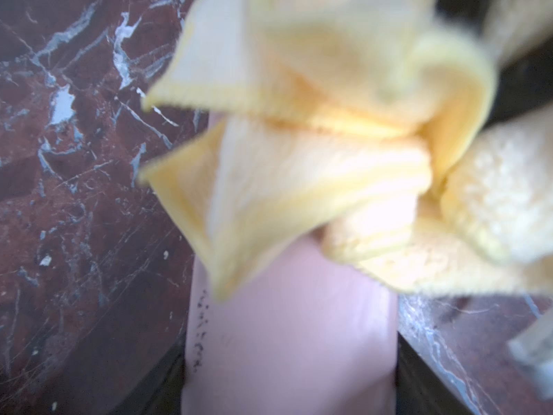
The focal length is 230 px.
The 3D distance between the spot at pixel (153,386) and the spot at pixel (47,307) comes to 9 centimeters.
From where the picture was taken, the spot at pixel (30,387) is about 12 centimeters away.
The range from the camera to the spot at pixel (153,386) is 7 centimeters.
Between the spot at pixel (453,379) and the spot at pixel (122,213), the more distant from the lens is the spot at pixel (122,213).
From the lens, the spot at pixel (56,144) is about 13 centimeters away.
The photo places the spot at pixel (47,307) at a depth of 12 centimeters.
